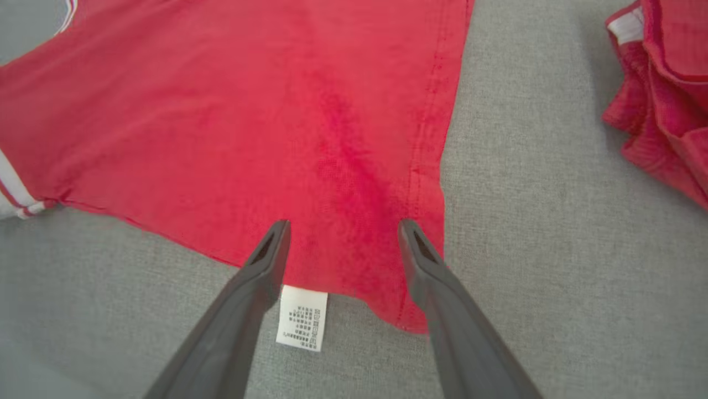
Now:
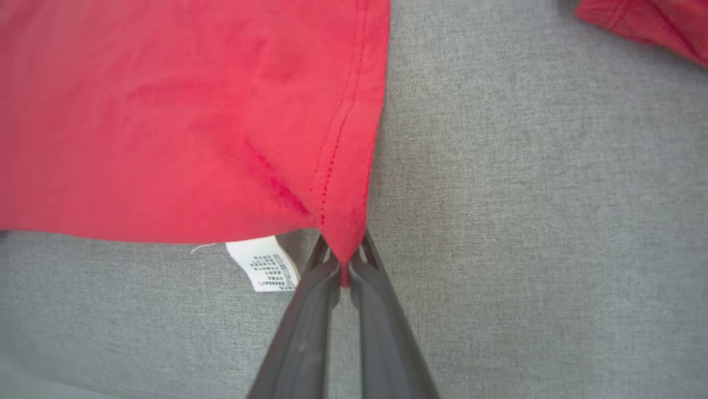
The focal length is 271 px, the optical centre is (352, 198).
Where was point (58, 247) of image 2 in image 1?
[116, 251]
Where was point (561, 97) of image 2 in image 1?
[600, 219]
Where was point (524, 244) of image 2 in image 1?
[555, 338]
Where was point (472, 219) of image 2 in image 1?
[514, 309]
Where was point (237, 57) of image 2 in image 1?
[327, 120]
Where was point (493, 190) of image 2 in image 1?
[536, 287]
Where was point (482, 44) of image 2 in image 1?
[541, 159]
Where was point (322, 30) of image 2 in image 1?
[407, 116]
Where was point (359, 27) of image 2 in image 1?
[439, 121]
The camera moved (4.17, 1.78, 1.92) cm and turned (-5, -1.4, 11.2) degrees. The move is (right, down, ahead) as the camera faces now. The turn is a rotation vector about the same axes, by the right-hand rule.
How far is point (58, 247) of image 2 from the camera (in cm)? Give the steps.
Match in image 1: (116, 251)
Lens distortion: too large to triangulate
Estimated depth ≈ 16.1 cm
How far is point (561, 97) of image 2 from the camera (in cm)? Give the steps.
Match in image 1: (600, 219)
Lens distortion: too large to triangulate
Estimated depth ≈ 11.7 cm
